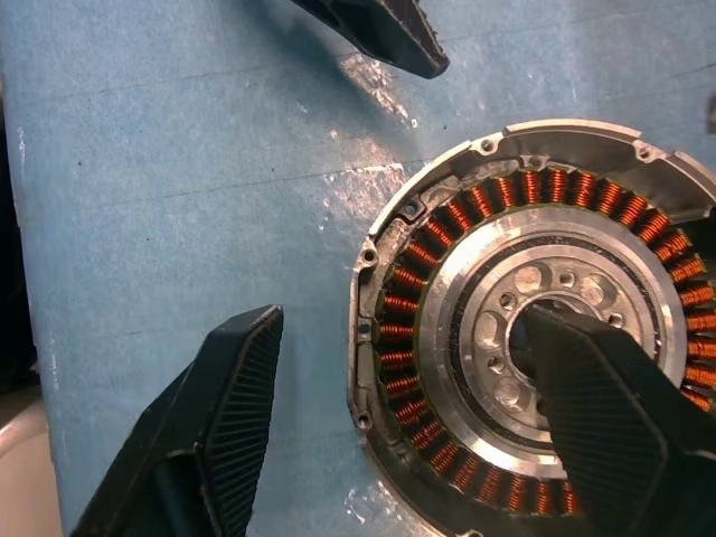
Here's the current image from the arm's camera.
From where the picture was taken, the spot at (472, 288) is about 10.3 cm away.
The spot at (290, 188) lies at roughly 12.7 cm from the camera.
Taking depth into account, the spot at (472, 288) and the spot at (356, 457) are 6.3 cm apart.
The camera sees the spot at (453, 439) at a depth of 10.4 cm.
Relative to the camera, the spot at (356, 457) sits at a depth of 12.9 cm.
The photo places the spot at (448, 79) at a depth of 12.9 cm.
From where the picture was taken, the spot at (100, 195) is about 12.7 cm away.
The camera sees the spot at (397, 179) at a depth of 12.9 cm.
